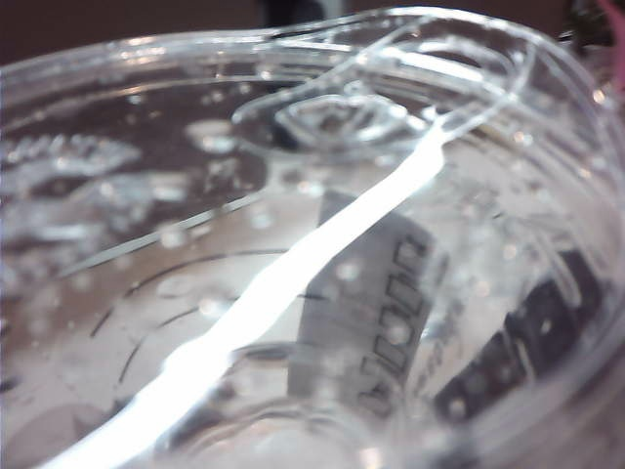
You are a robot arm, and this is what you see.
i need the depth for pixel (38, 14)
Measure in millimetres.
396 millimetres

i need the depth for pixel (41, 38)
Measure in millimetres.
404 millimetres

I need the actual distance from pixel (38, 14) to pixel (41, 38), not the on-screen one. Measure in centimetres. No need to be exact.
2 centimetres

